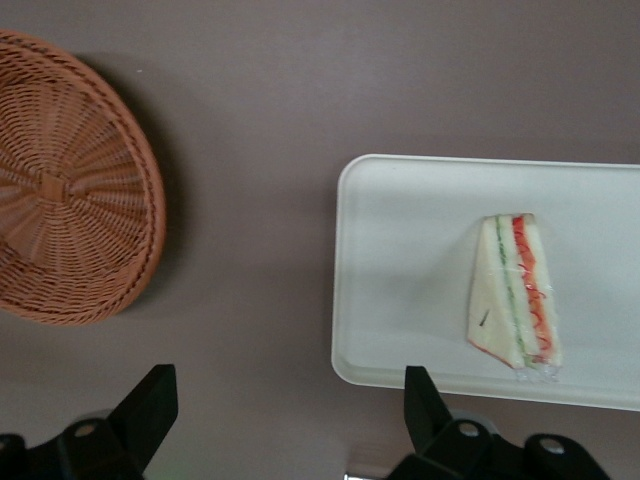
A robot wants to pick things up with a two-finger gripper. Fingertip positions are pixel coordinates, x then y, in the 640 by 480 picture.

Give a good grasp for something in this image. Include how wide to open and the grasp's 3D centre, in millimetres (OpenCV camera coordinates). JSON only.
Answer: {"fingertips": [[473, 352], [572, 332]], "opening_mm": 82, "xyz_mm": [173, 85, 336]}

